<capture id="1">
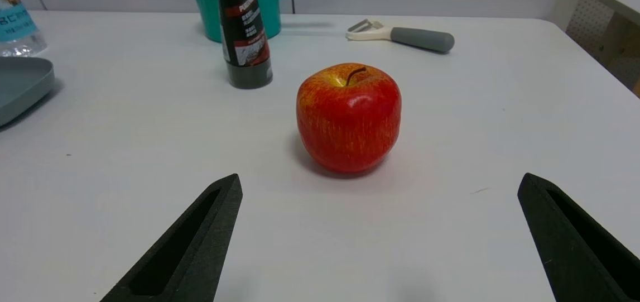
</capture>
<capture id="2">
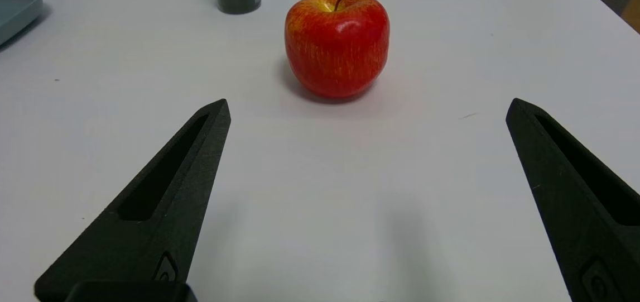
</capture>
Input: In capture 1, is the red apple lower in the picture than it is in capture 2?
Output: yes
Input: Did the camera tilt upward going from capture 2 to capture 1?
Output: yes
